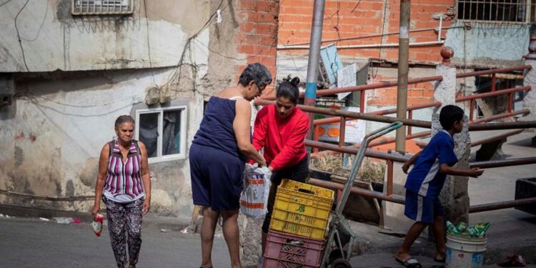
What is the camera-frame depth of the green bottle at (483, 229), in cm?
613.7
